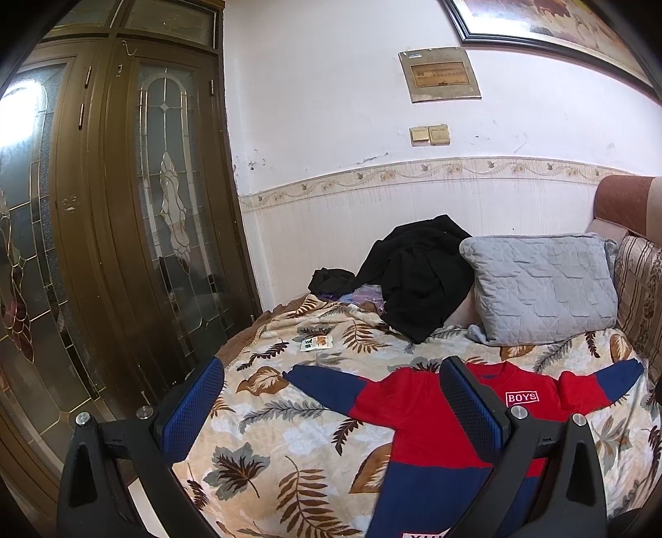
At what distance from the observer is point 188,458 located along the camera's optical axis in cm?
38.9

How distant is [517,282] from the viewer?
0.603m

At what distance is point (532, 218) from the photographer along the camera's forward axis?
807mm

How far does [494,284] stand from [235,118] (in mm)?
1534

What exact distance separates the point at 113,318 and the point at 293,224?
39.11 inches

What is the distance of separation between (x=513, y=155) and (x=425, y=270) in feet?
2.195

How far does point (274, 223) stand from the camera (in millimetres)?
1373

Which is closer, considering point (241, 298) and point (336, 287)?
point (336, 287)

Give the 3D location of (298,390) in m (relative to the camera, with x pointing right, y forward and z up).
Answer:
(-0.080, 0.597, -0.265)

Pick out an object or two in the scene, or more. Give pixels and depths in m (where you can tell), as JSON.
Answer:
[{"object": "sweater", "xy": [418, 418], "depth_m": 0.446}, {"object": "small packet", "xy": [316, 344], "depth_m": 0.794}, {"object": "blanket", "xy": [268, 455], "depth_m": 0.400}, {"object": "wooden glass-panelled door", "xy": [123, 207]}]

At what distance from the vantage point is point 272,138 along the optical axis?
3.925ft

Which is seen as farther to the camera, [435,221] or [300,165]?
[300,165]

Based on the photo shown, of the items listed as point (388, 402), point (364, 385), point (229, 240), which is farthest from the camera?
point (229, 240)

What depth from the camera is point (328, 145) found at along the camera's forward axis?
43.14 inches

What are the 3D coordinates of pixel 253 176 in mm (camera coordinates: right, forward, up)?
(-442, 1329, 623)

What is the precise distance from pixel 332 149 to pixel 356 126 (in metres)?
0.164

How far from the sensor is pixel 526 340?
55.0 cm

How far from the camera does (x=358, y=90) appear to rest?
3.049 feet
